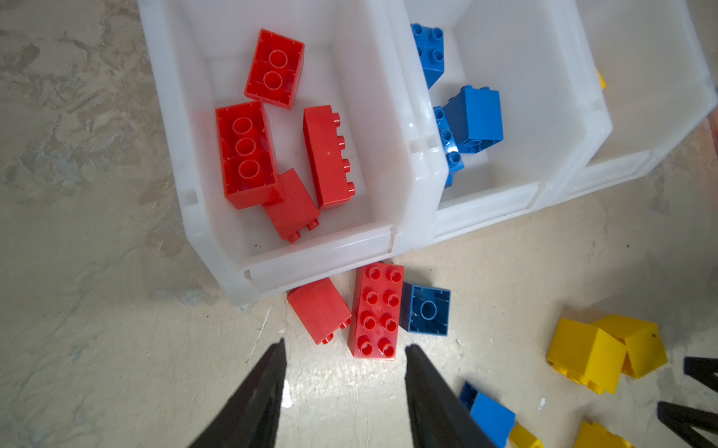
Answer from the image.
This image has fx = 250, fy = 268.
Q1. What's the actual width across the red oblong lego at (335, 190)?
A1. Roughly 2.2 cm

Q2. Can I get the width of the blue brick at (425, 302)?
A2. Roughly 3.7 cm

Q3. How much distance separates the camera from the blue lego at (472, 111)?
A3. Roughly 19.6 cm

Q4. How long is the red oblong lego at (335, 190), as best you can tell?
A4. Roughly 6.6 cm

